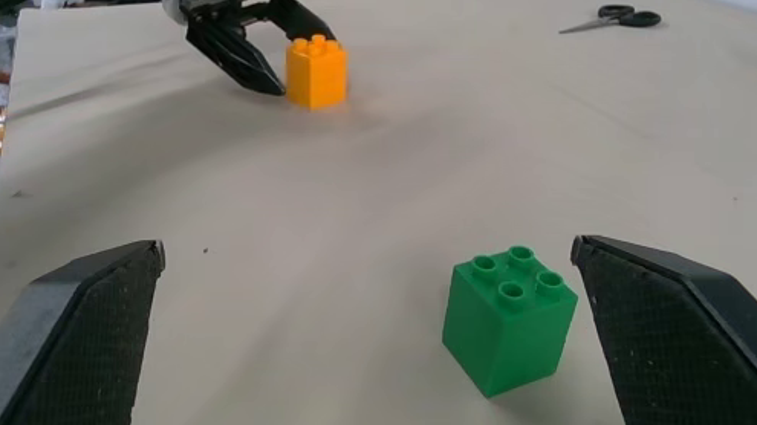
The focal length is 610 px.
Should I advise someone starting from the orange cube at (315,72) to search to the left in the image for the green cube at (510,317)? No
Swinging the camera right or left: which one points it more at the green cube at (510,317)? Right
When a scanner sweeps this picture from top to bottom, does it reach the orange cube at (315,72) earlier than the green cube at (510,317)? Yes
